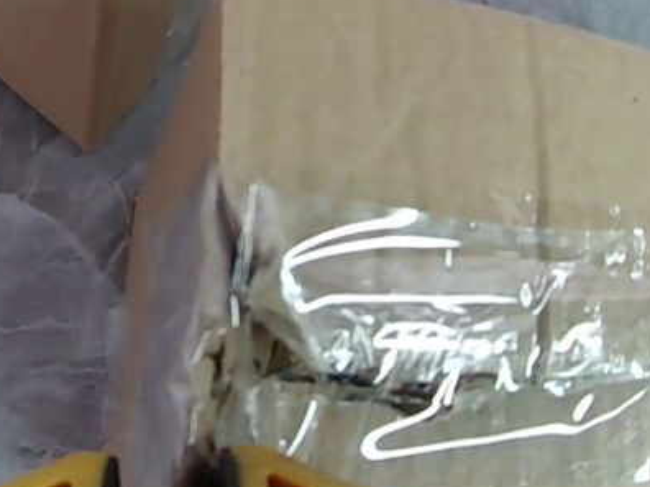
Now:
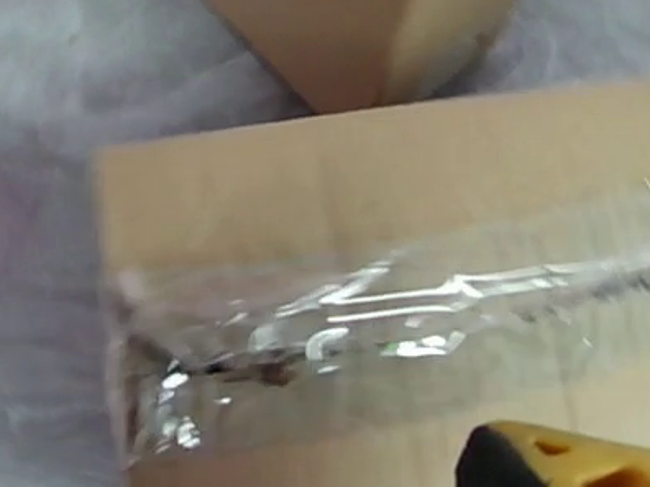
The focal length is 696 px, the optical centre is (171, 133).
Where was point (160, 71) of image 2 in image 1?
out of view
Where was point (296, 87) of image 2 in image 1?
out of view
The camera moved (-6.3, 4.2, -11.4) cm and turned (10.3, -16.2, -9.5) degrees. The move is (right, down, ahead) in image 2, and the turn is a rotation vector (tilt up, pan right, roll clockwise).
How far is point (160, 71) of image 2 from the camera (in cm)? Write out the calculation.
Match in image 1: out of view, so can't triangulate
Depth ~ 40.6 cm
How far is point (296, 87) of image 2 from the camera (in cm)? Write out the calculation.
Match in image 1: out of view, so can't triangulate
Depth ~ 38.6 cm
